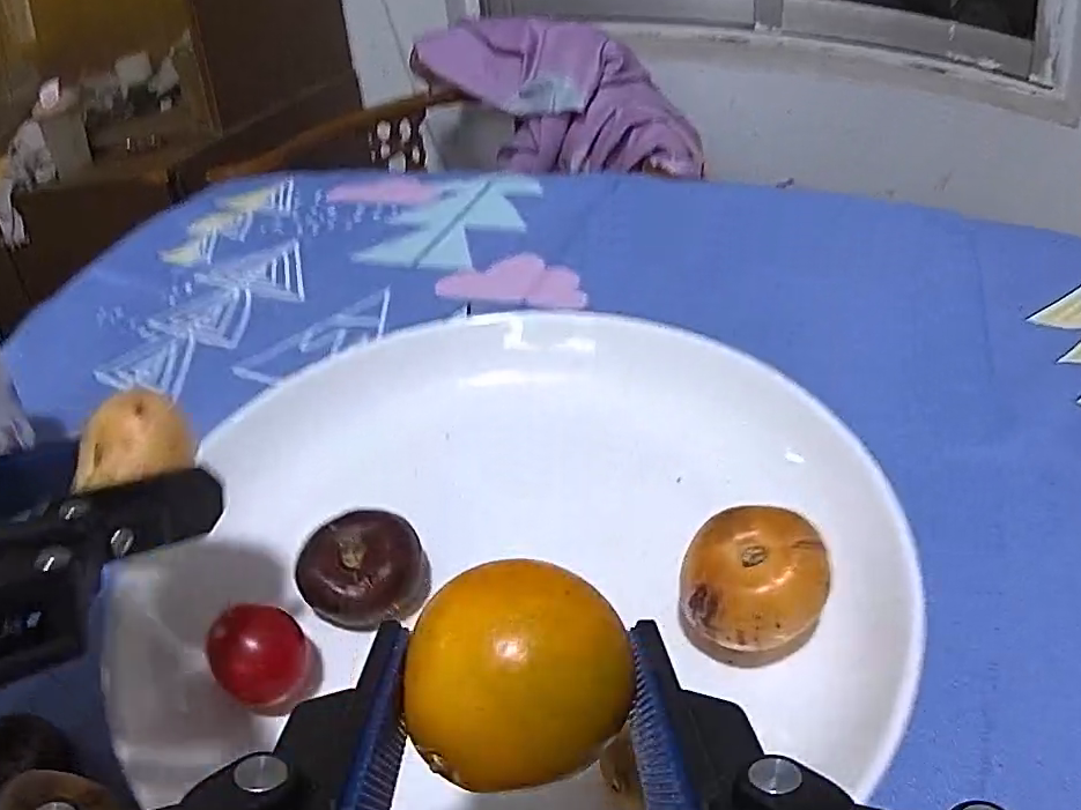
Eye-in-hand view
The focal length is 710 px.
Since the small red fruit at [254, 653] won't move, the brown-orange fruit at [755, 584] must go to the left in the image to meet it.
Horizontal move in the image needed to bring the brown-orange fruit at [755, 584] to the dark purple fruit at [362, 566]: left.
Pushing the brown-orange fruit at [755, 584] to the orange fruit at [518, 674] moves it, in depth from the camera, closer
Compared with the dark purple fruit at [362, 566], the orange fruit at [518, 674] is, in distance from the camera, closer.
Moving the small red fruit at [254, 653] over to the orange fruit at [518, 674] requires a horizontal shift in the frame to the right.
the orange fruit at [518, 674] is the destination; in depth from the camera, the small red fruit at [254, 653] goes closer
